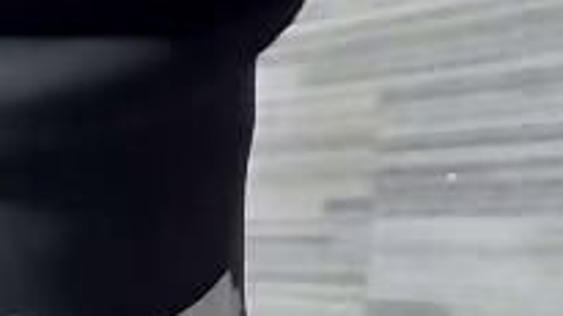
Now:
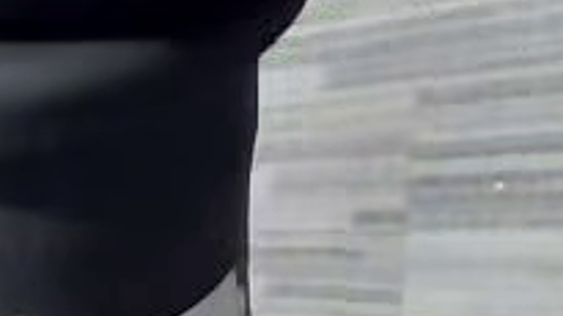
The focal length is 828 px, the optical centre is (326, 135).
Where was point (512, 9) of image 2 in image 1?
[466, 11]
